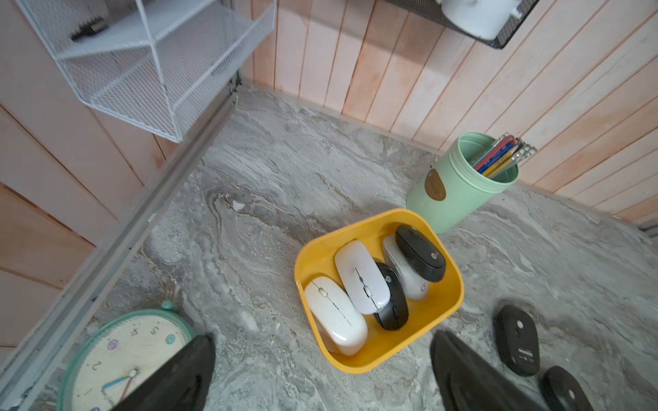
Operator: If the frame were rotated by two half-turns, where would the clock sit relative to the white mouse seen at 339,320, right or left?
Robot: Left
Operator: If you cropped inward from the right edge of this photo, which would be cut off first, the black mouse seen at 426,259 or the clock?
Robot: The black mouse
